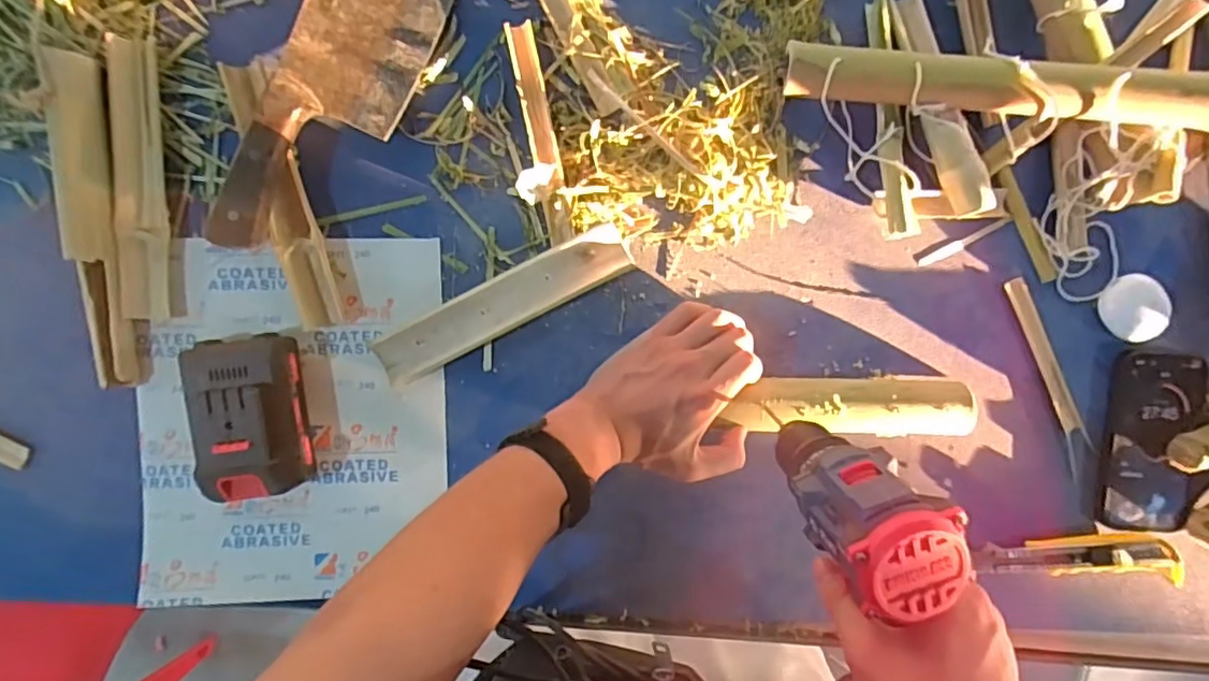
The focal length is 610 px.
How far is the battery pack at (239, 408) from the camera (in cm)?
44.6
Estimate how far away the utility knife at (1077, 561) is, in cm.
50.0
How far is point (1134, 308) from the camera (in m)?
0.481
